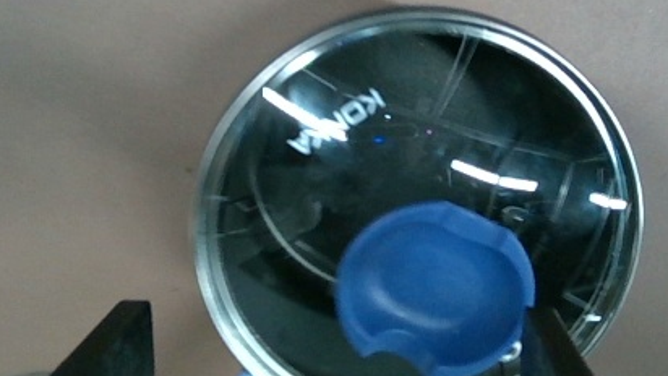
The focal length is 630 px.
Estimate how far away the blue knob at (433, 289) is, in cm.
20.2
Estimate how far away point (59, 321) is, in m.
0.330
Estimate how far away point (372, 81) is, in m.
0.238
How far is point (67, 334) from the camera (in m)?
0.331
